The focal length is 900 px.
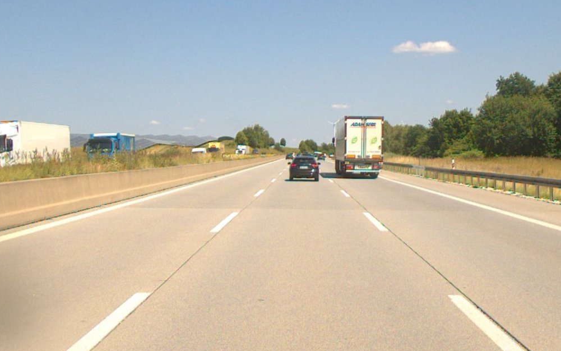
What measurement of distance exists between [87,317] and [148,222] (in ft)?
40.0

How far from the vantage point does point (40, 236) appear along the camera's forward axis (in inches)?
683

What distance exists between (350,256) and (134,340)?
22.0 ft

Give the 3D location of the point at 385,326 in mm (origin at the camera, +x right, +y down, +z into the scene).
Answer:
(961, 1315, 8280)

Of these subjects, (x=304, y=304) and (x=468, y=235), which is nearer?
(x=304, y=304)

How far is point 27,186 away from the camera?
20286mm

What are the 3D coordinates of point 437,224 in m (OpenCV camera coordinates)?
(3.58, 1.06, 20.40)

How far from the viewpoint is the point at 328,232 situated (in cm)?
1851

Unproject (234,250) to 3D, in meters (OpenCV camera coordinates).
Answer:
(-0.74, 1.17, 14.87)

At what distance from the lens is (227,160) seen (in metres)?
77.3

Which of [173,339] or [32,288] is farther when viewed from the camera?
[32,288]

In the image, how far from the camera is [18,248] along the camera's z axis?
15.2 metres

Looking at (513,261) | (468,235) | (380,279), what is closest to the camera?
(380,279)

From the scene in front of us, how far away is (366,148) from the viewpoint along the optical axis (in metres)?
59.5

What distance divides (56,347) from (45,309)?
1.92 metres

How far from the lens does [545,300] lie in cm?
975

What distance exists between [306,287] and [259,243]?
553 cm

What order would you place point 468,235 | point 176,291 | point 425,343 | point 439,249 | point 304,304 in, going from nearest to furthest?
point 425,343 < point 304,304 < point 176,291 < point 439,249 < point 468,235

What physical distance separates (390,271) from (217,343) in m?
5.05

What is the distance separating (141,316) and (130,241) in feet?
25.2

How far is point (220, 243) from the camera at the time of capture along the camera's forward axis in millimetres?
16045

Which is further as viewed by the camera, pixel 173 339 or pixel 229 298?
pixel 229 298

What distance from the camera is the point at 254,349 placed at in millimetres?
7294
